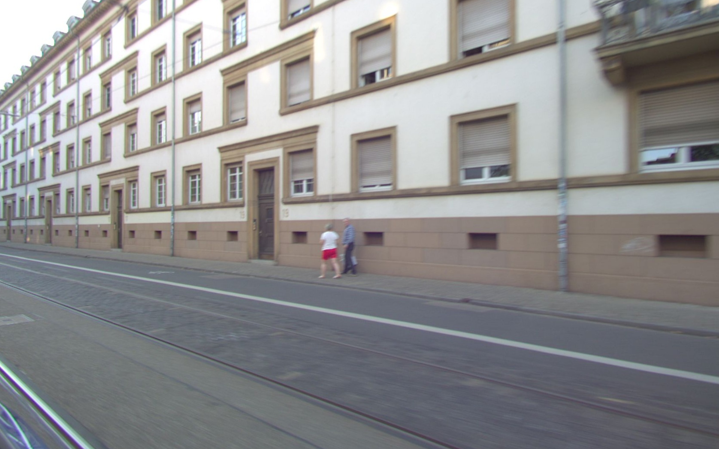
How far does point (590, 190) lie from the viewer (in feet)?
29.8

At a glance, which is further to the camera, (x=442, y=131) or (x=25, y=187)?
(x=25, y=187)

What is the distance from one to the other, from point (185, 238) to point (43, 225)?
24.2 m

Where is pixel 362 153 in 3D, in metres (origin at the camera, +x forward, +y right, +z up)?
(13.42, 0.09, 2.18)

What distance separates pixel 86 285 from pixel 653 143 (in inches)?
542

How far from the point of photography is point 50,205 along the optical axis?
35684 millimetres

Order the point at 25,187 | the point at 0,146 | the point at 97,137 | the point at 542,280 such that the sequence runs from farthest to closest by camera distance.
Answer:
the point at 0,146 → the point at 25,187 → the point at 97,137 → the point at 542,280

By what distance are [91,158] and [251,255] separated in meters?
18.9

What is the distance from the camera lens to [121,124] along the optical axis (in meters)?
25.5

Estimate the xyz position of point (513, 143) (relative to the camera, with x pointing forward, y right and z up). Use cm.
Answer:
(1015, 365, 188)

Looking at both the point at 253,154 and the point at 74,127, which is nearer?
the point at 253,154

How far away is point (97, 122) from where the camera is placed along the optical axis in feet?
92.1

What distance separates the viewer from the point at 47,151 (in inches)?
1396

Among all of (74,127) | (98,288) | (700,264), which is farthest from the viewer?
(74,127)

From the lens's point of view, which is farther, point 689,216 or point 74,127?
point 74,127

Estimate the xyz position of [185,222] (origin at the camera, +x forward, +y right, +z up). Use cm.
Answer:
(2033, -826, 10)

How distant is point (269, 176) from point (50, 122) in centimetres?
2884

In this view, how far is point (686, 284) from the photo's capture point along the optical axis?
804cm

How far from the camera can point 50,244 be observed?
3441 centimetres

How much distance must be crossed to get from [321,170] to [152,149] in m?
12.8

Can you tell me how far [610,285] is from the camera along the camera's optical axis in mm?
8814

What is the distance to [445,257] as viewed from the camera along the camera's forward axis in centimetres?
1134

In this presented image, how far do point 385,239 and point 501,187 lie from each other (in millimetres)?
3995
